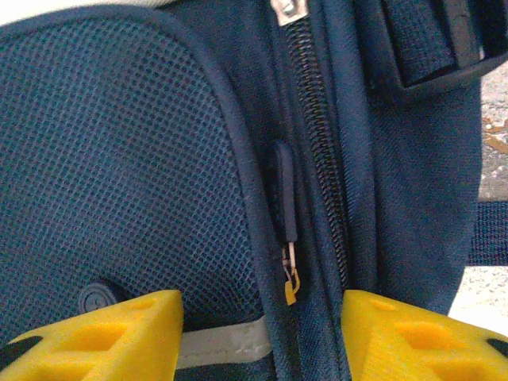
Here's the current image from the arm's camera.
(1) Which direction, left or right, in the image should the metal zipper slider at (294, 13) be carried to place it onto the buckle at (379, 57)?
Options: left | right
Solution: right
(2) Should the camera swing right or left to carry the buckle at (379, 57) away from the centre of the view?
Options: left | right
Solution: left
